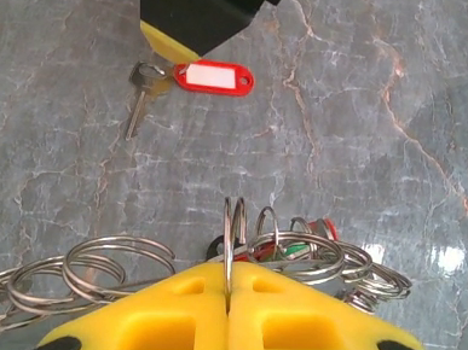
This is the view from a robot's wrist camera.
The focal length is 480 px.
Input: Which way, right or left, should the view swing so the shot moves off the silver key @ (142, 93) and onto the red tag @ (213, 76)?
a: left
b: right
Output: b: right
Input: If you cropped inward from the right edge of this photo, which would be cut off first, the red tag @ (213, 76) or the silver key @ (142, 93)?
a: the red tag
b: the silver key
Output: a: the red tag
